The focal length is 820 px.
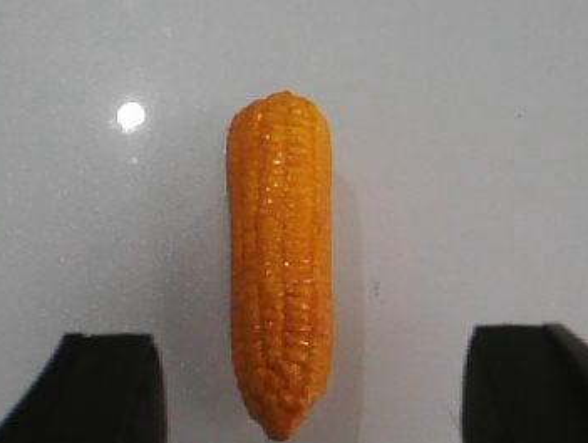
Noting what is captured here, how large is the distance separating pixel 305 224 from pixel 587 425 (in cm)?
21.3

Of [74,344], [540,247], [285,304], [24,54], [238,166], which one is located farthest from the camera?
[24,54]

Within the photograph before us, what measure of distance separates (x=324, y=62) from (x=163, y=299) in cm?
13.3

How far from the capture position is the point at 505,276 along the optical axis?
1.125 ft

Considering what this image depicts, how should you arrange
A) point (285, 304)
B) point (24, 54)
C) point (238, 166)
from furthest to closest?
1. point (24, 54)
2. point (238, 166)
3. point (285, 304)

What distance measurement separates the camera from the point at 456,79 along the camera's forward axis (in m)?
0.379

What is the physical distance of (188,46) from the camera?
39.4 cm

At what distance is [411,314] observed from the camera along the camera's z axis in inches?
13.32

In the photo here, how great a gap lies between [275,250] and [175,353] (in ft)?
0.239

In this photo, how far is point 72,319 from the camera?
1.134ft

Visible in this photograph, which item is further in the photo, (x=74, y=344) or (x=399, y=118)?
(x=399, y=118)

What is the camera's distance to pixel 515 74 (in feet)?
1.241

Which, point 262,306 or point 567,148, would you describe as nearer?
point 262,306

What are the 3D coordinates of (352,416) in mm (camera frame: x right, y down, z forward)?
(23, 75, 325)

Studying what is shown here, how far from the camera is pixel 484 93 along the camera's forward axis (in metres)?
0.376

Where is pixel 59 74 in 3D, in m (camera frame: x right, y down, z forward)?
(-0.112, -0.070, 0.391)

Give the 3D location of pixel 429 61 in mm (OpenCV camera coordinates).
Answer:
(64, -75, 384)

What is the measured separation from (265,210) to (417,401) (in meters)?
0.096

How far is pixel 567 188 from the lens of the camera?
14.01 inches

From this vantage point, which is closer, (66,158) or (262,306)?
(262,306)

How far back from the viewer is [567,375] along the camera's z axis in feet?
0.332

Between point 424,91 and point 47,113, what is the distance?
0.176 meters

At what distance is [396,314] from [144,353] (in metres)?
0.241
